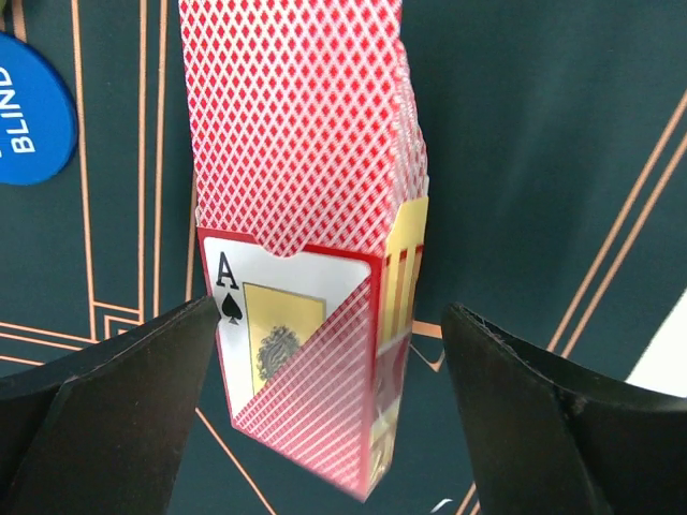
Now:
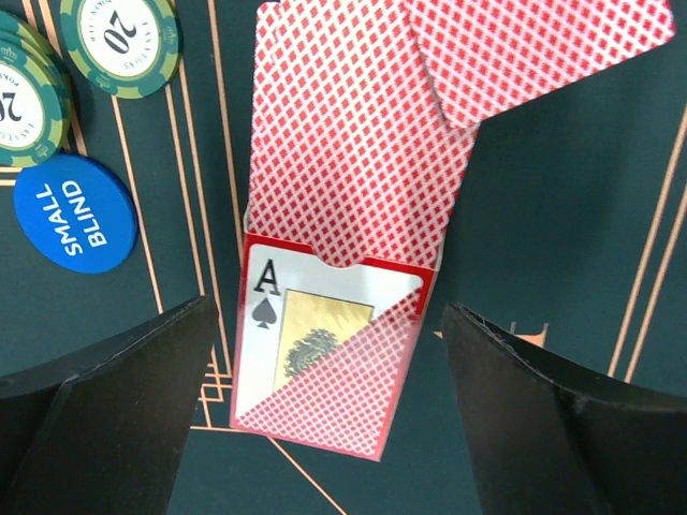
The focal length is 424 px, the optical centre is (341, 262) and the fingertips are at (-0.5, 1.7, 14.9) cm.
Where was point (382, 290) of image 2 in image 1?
[330, 281]
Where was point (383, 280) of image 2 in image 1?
[329, 270]
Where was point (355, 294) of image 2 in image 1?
[305, 287]
